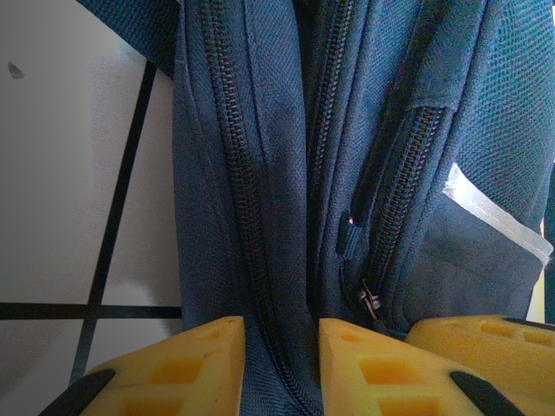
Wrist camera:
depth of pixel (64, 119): 89 millimetres
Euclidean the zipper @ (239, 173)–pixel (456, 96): 64 millimetres
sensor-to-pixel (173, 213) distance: 116 millimetres
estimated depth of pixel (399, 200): 108 millimetres
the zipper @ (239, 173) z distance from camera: 93 millimetres
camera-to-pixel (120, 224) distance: 102 millimetres
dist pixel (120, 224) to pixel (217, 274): 33 millimetres
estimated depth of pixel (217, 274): 98 millimetres
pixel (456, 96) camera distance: 96 millimetres
